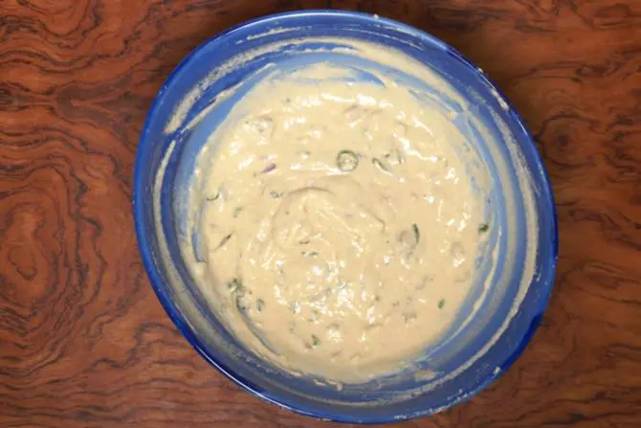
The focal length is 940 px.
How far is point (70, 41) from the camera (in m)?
0.588
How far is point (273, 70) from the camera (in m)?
0.573
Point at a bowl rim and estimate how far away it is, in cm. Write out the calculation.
Position in the image: (175, 310)
Endpoints: (135, 184), (557, 261)
Apparent size = √((557 - 135)² + (261 - 184)²) = 429 px
Actual size ≈ 24.5 cm
Depth = focal length · actual size / apparent size = 940 · 24.5 / 429 = 53.7 cm
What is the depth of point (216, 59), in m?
0.553
